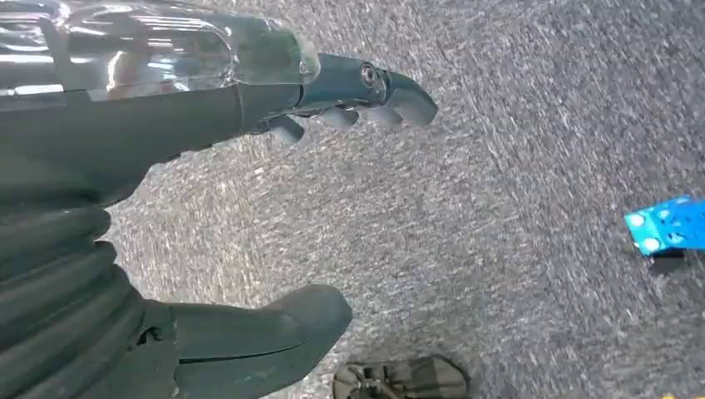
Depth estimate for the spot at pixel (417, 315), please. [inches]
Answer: about 23.7 inches
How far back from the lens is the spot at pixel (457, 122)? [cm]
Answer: about 62.8 centimetres
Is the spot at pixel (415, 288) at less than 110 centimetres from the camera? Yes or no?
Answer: yes
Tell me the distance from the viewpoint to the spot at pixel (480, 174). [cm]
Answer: about 60.4 centimetres
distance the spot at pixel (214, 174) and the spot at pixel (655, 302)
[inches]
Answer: about 32.0 inches
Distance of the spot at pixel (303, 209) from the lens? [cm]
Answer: about 69.5 centimetres
